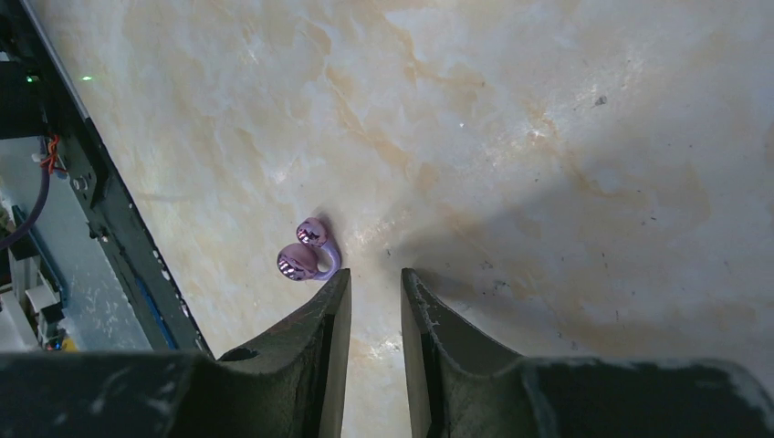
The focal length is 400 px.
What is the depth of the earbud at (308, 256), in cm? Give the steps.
True span ~ 2.6 cm
Edge pixels: (288, 277), (329, 236)
Span in the image = sqrt((329 - 288)**2 + (277 - 236)**2) = 58 px
Distance = focal length * true span / span in the image = 400 * 2.6 / 58 = 17.9 cm
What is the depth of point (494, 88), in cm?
11.0
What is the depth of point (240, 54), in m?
0.17
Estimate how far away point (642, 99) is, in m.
0.09
